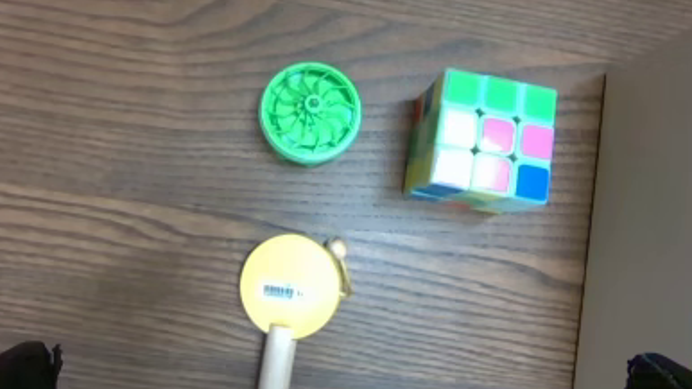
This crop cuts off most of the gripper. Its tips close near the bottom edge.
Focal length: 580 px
> The green round disc at (311, 101) within 15 inches of the fingers' ends? Answer yes or no.
Yes.
> Along the line the hand is pointing, how far ahead of the fingertips does the colour puzzle cube at (486, 117) lie in inches? A rough figure will do. Number only.
7
> How big is the sideways gap from the hand to the colour puzzle cube at (486, 117), and which way in inches? A rough figure will do.
3 right
